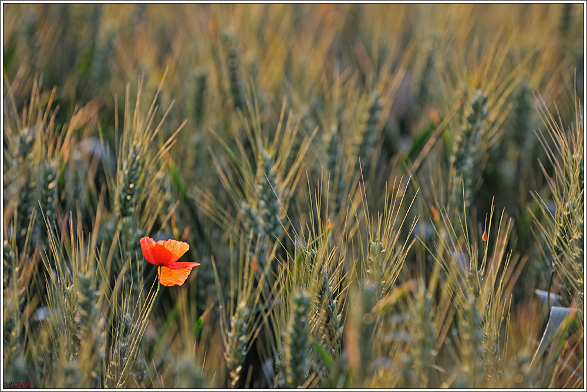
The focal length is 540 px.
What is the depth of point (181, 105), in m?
0.579
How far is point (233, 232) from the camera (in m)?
0.450
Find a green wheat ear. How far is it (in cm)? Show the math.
Pixel: (469, 152)
Opposite edges: (459, 204), (479, 90)
Size in pixels = √((479 − 459)² + (204 − 90)²) = 116 px
True size ≈ 9.3 cm
Depth = focal length × true size / size in pixels = 540 × 9.3 / 116 = 43.3 cm
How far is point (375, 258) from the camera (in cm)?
32.2
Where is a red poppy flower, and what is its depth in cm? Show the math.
Pixel: (168, 260)
Opposite edges: (145, 237), (186, 278)
Size in pixels = √((186 − 145)² + (278 − 237)²) = 58 px
True size ≈ 3.6 cm
Depth = focal length × true size / size in pixels = 540 × 3.6 / 58 = 33.5 cm
